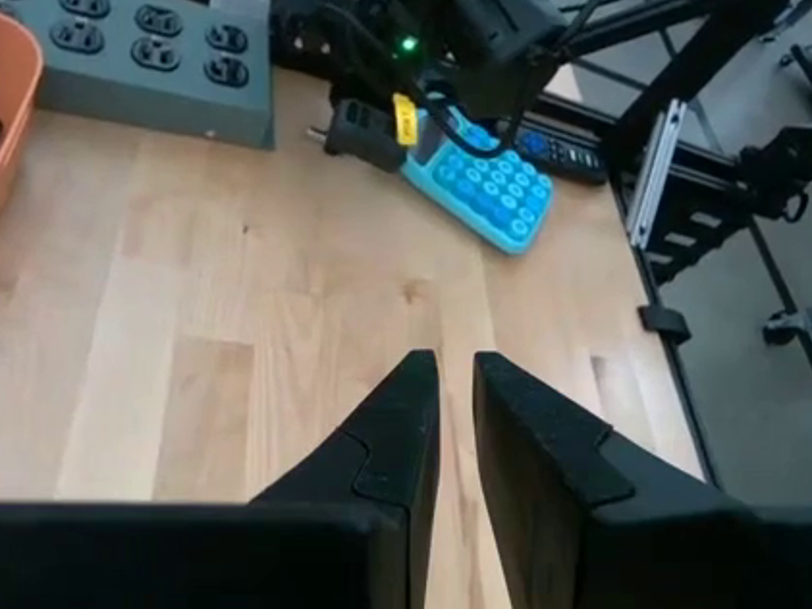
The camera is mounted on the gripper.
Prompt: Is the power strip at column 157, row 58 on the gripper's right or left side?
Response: left

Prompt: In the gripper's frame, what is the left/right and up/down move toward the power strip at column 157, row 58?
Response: 0.194 m to the left / 0.045 m up

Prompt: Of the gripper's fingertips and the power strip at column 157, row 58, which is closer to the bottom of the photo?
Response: the gripper's fingertips

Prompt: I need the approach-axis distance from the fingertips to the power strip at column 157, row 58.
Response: about 0.380 m

